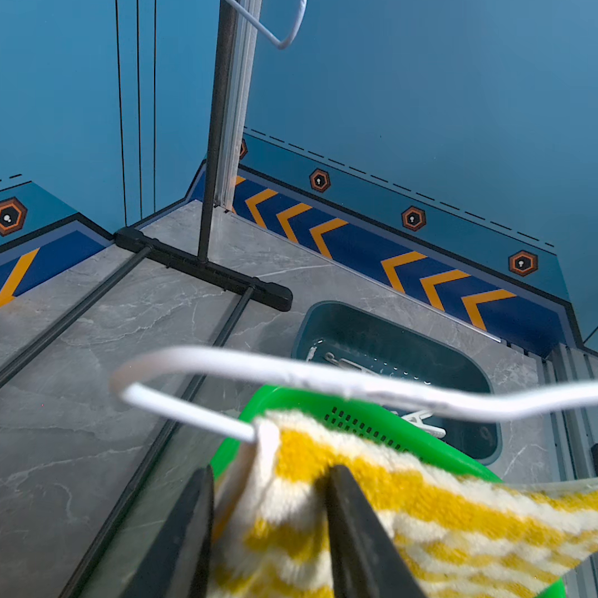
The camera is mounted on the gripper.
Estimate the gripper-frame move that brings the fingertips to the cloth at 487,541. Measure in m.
right 0.063m; down 0.028m; forward 0.003m
